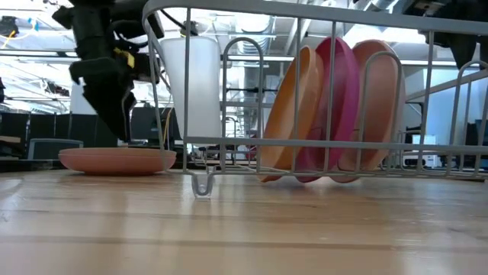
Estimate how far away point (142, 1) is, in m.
0.374
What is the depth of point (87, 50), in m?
0.363
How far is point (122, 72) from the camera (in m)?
0.322
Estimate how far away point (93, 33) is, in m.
0.366
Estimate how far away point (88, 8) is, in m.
0.368
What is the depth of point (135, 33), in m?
0.393
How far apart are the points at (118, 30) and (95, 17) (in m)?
0.034
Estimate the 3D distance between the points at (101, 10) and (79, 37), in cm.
5.4
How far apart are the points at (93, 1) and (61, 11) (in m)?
0.050
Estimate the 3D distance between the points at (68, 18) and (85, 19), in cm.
4.1
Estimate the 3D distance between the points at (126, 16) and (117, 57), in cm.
10.3
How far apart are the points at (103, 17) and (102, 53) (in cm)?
11.9
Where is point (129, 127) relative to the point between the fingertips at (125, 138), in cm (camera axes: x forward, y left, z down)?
2.1, 0.4, -1.7
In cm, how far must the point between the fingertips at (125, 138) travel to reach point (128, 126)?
3.0
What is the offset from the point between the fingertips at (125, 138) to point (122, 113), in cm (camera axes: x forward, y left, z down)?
-2.6, -0.8, -3.7
